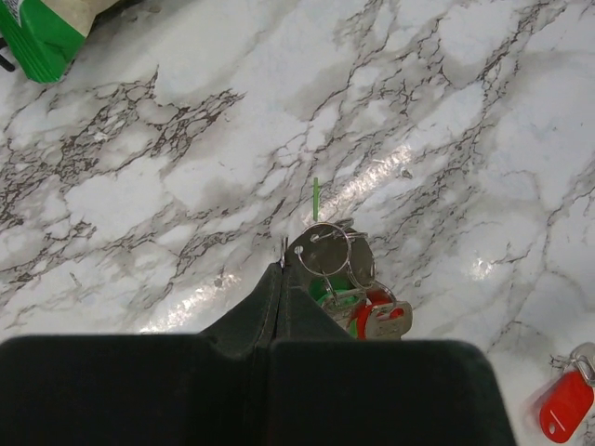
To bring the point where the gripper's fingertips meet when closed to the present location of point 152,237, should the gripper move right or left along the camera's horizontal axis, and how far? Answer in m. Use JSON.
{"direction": "left", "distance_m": 0.082}

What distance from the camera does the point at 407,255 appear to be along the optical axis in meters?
0.23

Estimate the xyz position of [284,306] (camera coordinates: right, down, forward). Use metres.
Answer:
(-0.004, 0.022, 0.100)

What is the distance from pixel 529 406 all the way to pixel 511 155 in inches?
6.31

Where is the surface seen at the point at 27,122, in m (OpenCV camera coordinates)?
(-0.168, -0.065, 0.221)

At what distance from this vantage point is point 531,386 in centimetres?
22.3

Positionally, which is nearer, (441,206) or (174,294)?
(174,294)

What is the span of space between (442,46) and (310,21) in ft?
0.31

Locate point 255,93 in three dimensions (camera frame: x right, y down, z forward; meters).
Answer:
(-0.029, -0.087, 0.236)

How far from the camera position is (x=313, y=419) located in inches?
1.17

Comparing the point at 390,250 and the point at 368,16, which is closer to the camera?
the point at 390,250

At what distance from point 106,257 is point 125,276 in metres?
0.02

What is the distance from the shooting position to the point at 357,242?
160 mm

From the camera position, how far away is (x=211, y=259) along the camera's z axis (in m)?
0.22

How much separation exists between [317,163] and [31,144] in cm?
17.6

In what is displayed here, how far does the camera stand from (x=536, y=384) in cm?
22.3

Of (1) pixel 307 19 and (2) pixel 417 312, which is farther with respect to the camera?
(1) pixel 307 19

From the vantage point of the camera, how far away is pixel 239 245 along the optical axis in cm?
22.1

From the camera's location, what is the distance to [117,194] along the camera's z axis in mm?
219

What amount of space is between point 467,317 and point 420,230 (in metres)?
0.06

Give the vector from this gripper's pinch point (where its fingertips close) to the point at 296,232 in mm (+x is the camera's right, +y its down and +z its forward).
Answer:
(4, -15, 76)

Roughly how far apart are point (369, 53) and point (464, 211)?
0.407 ft

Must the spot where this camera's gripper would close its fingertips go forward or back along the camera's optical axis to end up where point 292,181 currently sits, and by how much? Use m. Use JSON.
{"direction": "forward", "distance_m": 0.080}

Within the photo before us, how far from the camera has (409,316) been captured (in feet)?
0.58

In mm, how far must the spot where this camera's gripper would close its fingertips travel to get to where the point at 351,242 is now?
33
